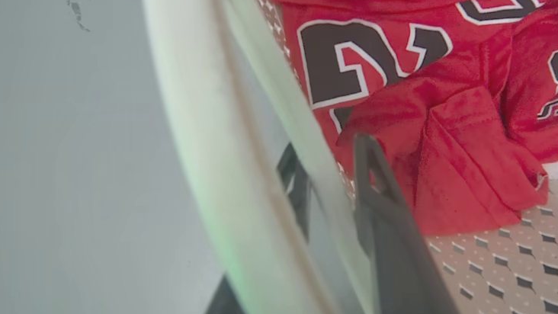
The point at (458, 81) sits 19.0 cm from the camera.
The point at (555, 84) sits 16.8 cm from the camera.
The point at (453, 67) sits 19.1 cm from the camera.
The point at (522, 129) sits 17.9 cm from the camera.
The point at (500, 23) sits 17.6 cm from the camera.
